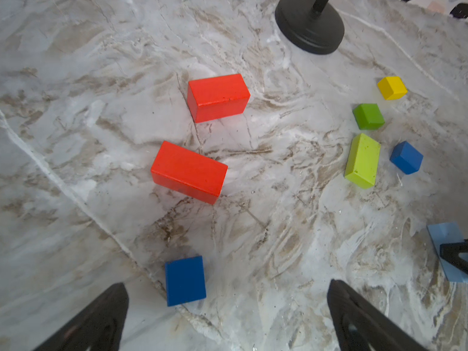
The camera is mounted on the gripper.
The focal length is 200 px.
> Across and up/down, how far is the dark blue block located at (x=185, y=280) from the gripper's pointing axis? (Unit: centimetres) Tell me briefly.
Shift 3.3 centimetres left and 5.0 centimetres down.
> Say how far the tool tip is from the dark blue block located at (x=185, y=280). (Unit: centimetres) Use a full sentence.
The gap from the gripper tips to the dark blue block located at (x=185, y=280) is around 7.7 centimetres.
